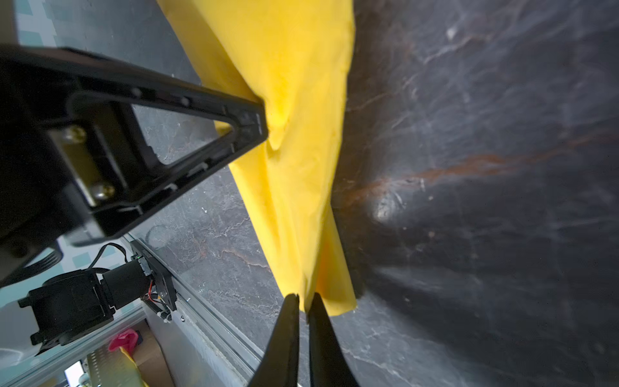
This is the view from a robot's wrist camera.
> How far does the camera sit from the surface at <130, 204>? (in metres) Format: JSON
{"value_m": 0.087}
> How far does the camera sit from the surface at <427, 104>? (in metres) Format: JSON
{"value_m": 0.067}
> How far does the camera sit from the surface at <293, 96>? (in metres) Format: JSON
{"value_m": 0.086}
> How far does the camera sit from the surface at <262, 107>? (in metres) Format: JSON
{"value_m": 0.097}
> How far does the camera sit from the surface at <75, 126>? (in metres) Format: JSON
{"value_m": 0.074}
